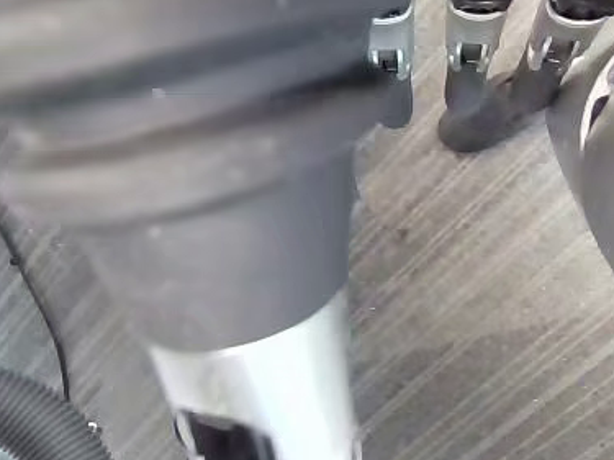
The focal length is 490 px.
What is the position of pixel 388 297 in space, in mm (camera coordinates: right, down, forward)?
(102, 82, 610)

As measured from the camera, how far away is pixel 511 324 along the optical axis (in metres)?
0.57

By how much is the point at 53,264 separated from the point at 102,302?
9.4 cm

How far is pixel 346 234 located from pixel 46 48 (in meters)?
0.04

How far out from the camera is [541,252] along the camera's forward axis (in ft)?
1.76

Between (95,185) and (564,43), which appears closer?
(95,185)

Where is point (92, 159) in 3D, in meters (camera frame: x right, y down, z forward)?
(-0.020, -0.007, 0.049)

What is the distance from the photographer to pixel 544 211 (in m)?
0.53

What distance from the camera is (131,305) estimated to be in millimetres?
54

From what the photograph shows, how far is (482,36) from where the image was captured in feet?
0.57

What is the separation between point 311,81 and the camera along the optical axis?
0.175 feet

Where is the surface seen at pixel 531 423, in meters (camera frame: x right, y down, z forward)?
(0.270, 0.232, 0.586)

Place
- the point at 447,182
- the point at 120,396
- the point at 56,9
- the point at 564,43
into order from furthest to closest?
the point at 120,396 > the point at 447,182 > the point at 564,43 > the point at 56,9

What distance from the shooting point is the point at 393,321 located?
0.62 metres

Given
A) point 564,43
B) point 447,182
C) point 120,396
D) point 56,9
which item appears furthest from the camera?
point 120,396

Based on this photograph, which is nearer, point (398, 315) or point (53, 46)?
point (53, 46)

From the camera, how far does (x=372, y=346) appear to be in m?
0.63

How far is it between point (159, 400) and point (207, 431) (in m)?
0.77

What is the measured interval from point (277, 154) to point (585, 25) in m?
0.14

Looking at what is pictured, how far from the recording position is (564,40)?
15.4 centimetres

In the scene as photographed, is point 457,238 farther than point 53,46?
Yes

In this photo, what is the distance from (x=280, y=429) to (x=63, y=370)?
2.830ft

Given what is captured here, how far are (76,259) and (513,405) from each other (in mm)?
626
